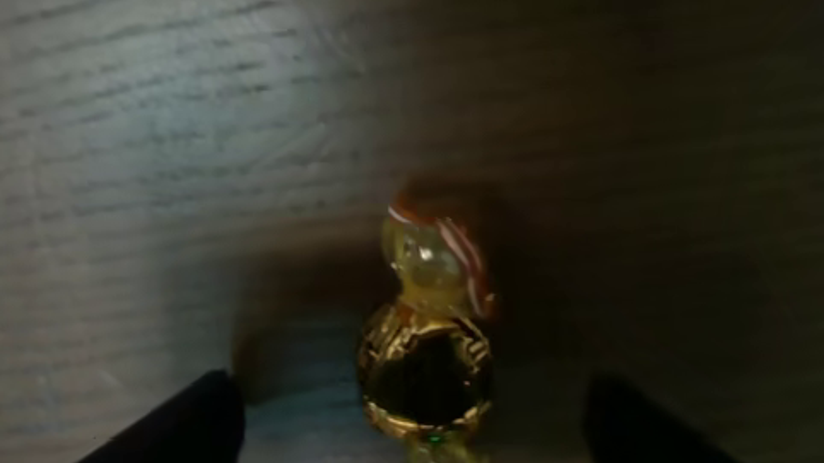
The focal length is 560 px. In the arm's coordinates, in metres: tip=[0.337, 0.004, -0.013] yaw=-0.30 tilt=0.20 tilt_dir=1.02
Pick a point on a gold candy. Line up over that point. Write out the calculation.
Gold candy: at (424, 340)
Spot straight below the gripper: (422, 377)
Error right in the picture ≈ -0.001 m
Error up in the picture ≈ 0.016 m
Picture right, in the arm's axes = (cos(yaw), sin(yaw)) = (cos(-0.30), sin(-0.30)) = (0.955, -0.296)
Picture up, in the arm's axes = (-sin(yaw), cos(yaw)) = (0.296, 0.955)
Move = error right × picture right + error up × picture up = -0.001 × (0.955, -0.296) + 0.016 × (0.296, 0.955) = (0.004, 0.016) m
Goal = tip + move = (0.337, 0.004) + (0.004, 0.016) = (0.341, 0.020) m
Length of the move = √(0.004² + 0.016²) = 0.016 m
Lined up to begin with (within 0.02 m)? 0.016 < 0.02, so yes
